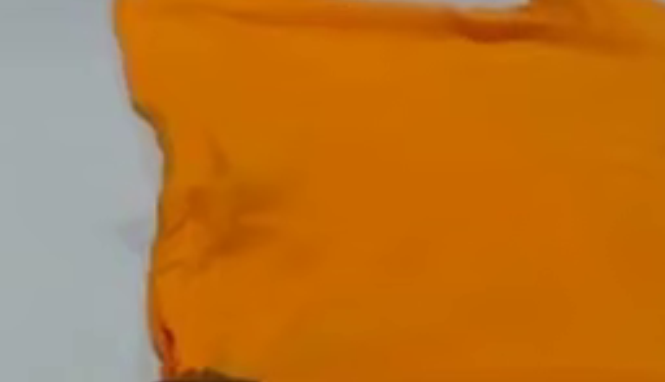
| the spot at (442, 172)/the spot at (422, 29) farther from lens | the spot at (422, 29) |
| the spot at (383, 175) → the spot at (263, 302) length | 0.12m |
| the spot at (211, 29) or the spot at (263, 302) farther away | the spot at (211, 29) |
| closer to viewer the spot at (318, 24) vs the spot at (383, 175) | the spot at (383, 175) |
| the spot at (219, 136) depth estimate | 0.41m |
| distance the spot at (442, 172) to the spot at (422, 29) | 0.19m |
| straight-line distance the spot at (318, 24) to the spot at (211, 29) | 0.08m |
